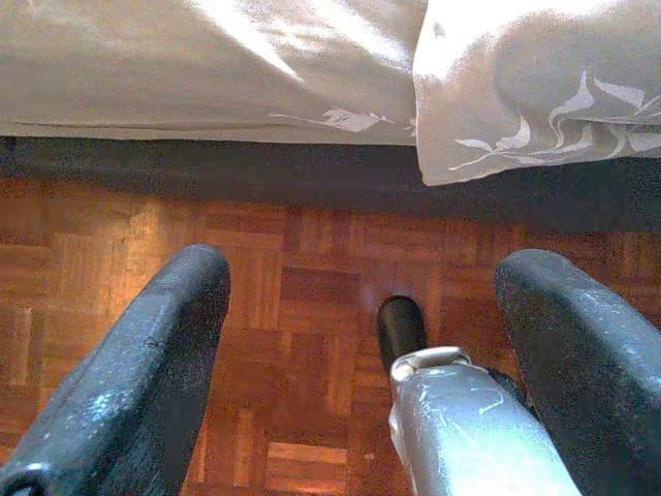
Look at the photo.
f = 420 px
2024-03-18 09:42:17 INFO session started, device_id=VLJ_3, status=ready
**Give me the range from the camera to the surface at <479, 143>.**
22.9 centimetres

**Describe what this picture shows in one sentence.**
Two dark gripper fingers and a scuffed silver part with a black tip point down over a wooden parquet floor, beside shiny pale fabric with a leafy pattern hanging over a dark edge.

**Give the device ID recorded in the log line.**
VLJ_3

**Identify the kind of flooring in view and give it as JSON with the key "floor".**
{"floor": "wooden parquet"}

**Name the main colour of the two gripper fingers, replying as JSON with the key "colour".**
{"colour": "black"}

**Need the closer of the parquet floor located at <300, 309> and the surface at <346, 130> to the camera.**
The surface at <346, 130>

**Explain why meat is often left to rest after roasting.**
Resting helps the meat keep more of its juices when it is cut.

